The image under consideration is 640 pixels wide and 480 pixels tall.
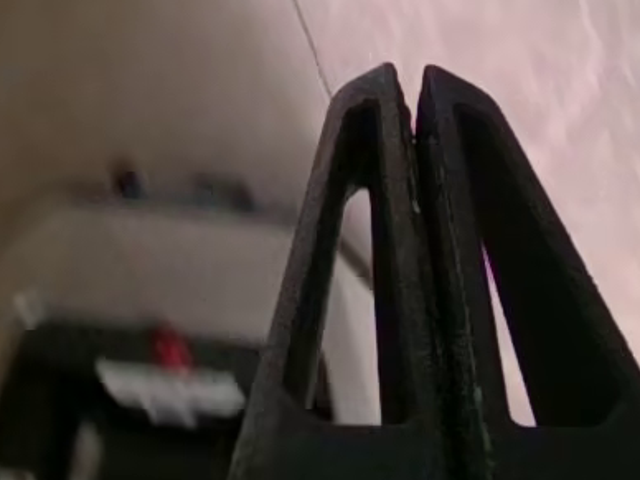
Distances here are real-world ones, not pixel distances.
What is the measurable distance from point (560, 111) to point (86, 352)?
544 millimetres

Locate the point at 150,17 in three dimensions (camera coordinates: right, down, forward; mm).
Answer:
(-177, -234, 1102)

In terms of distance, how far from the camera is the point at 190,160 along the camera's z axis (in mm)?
1134

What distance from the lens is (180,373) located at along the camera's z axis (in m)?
0.901

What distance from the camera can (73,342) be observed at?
2.985 ft

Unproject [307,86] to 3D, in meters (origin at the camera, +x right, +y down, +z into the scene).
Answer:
(-0.013, -0.161, 1.102)

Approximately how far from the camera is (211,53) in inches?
43.56

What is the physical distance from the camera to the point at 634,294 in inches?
45.34

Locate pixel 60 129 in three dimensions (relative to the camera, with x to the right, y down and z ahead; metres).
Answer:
(-0.278, -0.119, 1.137)

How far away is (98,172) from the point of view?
114.5cm

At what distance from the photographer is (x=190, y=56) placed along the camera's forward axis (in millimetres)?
1109

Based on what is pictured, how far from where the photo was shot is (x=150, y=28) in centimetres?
110.5

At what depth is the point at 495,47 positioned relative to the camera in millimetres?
1101
